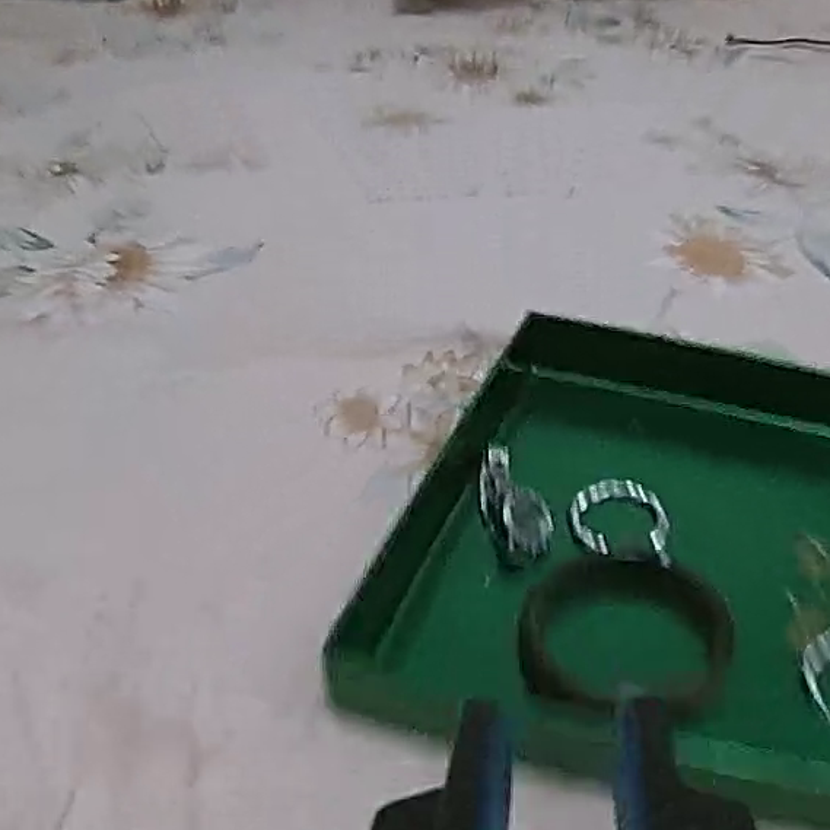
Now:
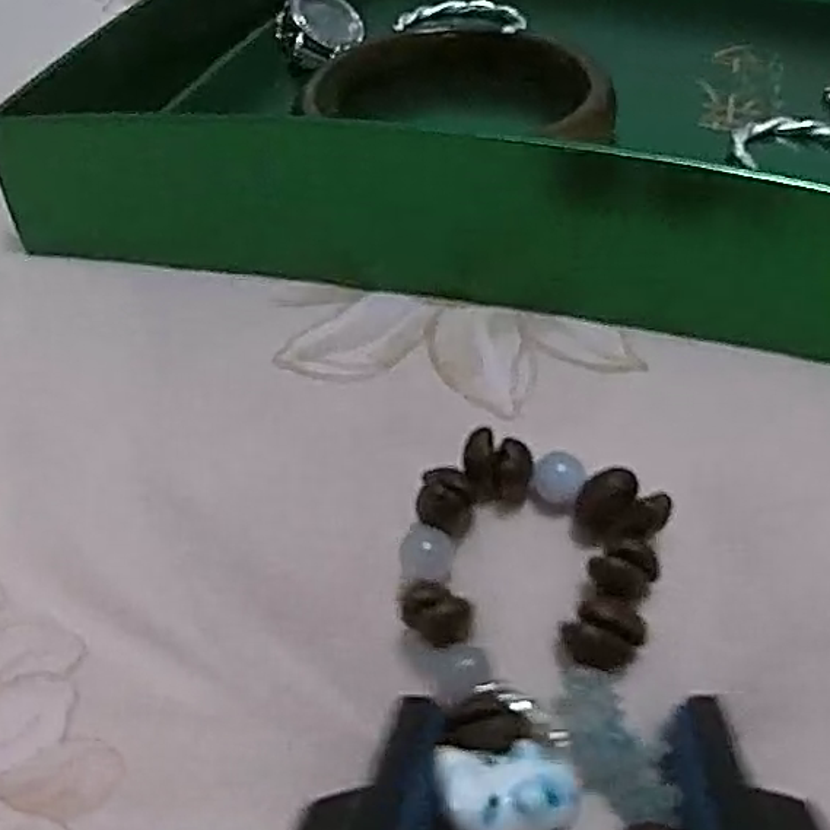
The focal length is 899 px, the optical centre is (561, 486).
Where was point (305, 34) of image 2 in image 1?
[506, 523]
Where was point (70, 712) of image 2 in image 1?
out of view
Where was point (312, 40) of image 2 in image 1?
[513, 535]
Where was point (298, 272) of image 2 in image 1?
[543, 784]
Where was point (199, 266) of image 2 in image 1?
hidden
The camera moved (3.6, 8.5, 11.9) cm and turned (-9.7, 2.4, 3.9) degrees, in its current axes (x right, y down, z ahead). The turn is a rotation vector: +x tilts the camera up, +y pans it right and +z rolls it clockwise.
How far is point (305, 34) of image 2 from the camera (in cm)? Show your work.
Match in image 1: (506, 523)
Lens distortion: too large to triangulate
Depth ≈ 21.1 cm
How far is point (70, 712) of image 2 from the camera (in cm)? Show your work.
Match in image 1: out of view, so can't triangulate
Depth ≈ 10.1 cm
